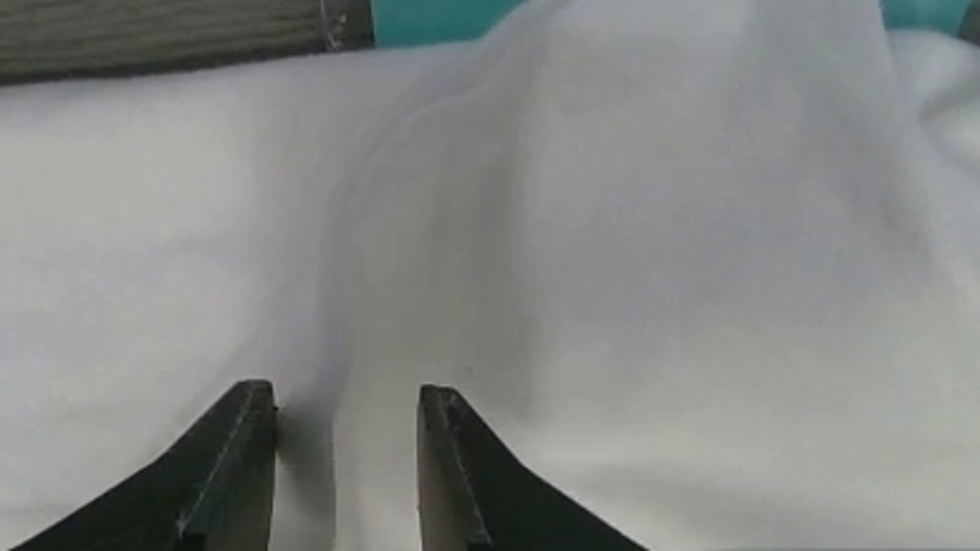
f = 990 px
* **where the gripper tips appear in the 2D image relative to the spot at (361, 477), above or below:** above
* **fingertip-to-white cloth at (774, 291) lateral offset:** 6.3 cm right
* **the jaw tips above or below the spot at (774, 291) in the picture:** below
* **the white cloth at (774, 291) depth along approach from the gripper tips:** 1.0 cm
